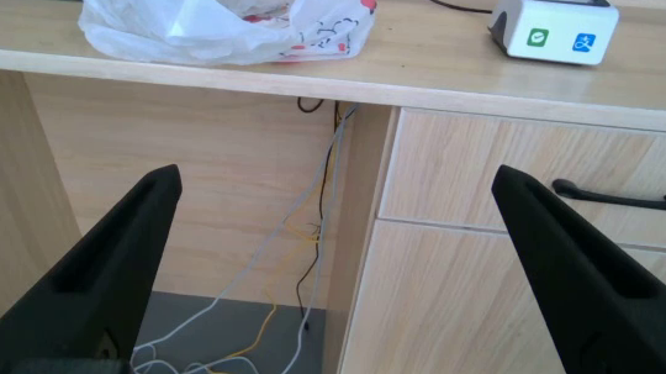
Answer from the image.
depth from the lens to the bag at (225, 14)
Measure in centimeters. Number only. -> 25.5
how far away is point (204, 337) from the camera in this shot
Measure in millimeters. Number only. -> 1097
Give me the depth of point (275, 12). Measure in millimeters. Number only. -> 474
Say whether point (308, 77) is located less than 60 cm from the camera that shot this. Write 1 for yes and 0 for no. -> 1
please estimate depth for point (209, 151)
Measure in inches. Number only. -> 35.9
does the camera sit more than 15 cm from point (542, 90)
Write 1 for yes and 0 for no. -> 1
